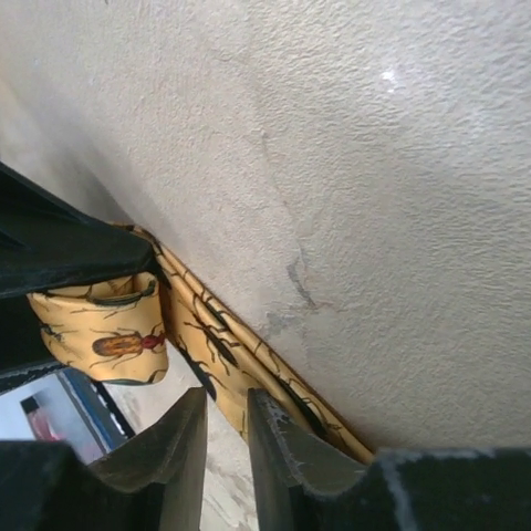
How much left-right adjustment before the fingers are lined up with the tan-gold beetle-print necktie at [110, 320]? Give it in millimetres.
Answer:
Left by 38 mm.
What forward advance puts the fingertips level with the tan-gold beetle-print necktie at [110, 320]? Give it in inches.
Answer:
About 0.8 in.
